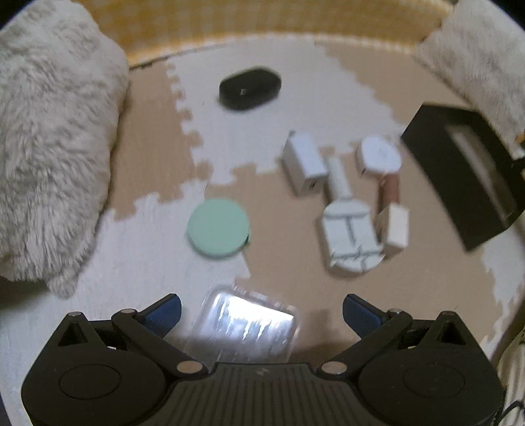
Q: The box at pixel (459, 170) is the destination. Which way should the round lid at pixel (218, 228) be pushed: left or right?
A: Right.
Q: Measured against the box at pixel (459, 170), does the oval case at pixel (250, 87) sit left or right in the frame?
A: Left.
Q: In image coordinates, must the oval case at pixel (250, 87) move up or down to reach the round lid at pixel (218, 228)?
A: Down.
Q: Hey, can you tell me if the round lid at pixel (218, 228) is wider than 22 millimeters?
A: Yep.
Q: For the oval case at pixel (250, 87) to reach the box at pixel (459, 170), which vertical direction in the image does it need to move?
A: Down.
